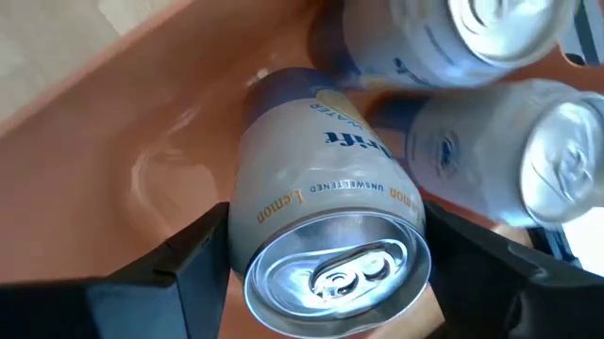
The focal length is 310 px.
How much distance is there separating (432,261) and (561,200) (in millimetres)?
74

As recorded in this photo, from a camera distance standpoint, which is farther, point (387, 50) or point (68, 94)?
point (387, 50)

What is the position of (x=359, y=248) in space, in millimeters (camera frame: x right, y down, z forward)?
(17, 23, 88)

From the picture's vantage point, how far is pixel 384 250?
87 mm

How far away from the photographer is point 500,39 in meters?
0.11

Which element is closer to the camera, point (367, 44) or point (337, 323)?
point (337, 323)

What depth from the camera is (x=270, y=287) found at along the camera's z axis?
0.290ft

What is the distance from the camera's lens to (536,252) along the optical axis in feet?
0.23

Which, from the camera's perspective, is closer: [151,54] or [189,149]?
[151,54]

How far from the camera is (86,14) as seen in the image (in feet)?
0.57

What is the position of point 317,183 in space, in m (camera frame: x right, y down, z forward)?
(0.004, 0.004, 0.083)

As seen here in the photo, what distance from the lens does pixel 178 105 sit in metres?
0.19

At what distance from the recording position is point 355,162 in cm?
8.9

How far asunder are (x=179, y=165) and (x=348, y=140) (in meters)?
0.14

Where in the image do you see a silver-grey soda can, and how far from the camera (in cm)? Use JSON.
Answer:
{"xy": [325, 217], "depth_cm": 7.7}

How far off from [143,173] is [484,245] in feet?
0.63

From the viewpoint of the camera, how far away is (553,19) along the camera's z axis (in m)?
0.11

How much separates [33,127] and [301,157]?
74 millimetres
